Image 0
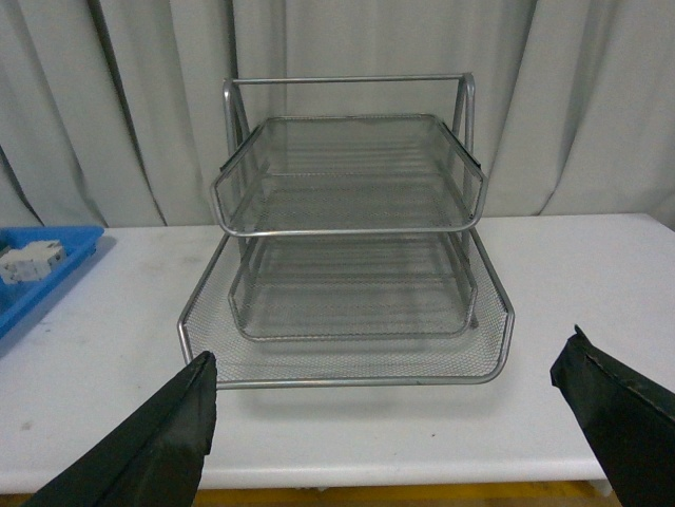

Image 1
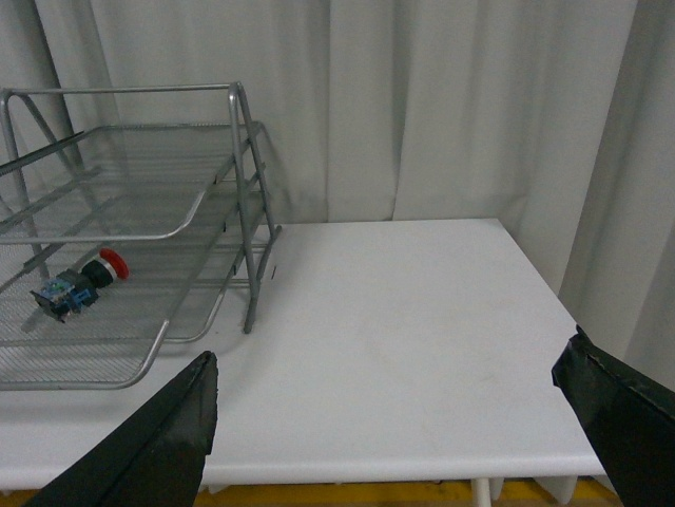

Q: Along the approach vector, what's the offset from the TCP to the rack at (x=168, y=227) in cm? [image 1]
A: 27.8
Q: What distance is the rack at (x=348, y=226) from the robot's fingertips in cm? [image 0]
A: 29.8
